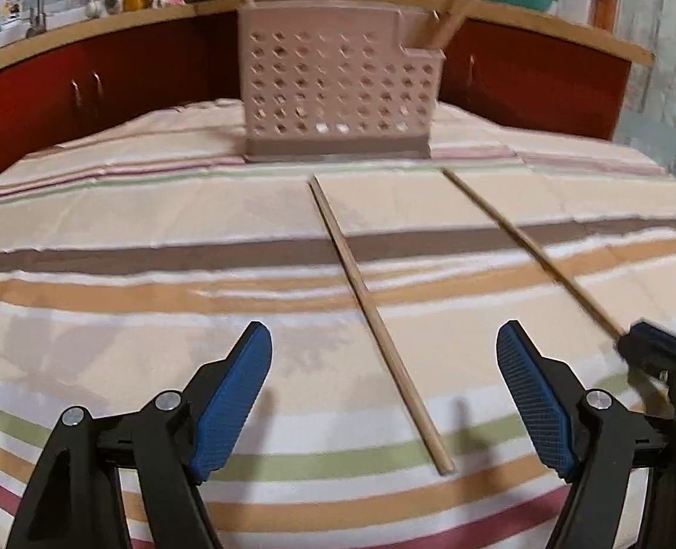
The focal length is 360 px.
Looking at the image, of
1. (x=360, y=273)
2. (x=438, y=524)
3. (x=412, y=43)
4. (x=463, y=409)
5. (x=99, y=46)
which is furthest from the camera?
(x=99, y=46)

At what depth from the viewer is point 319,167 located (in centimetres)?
31.3

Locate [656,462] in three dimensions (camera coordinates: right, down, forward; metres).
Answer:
(0.074, 0.051, 0.054)

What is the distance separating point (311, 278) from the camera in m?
0.206

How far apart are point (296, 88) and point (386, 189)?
4.60 inches

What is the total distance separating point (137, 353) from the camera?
0.533 feet

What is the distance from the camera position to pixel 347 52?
0.259 m

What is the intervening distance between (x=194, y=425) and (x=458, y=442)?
0.342 ft

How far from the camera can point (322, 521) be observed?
0.109 meters

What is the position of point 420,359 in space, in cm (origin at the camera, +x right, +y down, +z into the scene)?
(3.8, 4.1, 16.5)

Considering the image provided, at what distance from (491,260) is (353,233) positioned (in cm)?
9.2

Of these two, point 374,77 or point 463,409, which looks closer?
point 463,409

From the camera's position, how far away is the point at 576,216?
0.256m

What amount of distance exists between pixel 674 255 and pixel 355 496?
32.0cm

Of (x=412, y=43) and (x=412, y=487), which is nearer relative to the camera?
(x=412, y=487)

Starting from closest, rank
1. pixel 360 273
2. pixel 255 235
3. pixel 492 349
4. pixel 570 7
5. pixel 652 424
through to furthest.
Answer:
1. pixel 652 424
2. pixel 492 349
3. pixel 360 273
4. pixel 255 235
5. pixel 570 7

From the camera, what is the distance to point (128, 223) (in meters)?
0.246

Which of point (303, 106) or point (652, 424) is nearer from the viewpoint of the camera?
point (652, 424)

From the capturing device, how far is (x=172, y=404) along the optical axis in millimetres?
79

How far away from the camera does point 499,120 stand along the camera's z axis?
2.124 feet

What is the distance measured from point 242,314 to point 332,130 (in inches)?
7.75

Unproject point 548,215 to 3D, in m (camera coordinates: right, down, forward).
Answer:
(0.172, -0.046, 0.258)

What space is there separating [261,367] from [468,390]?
0.093 meters
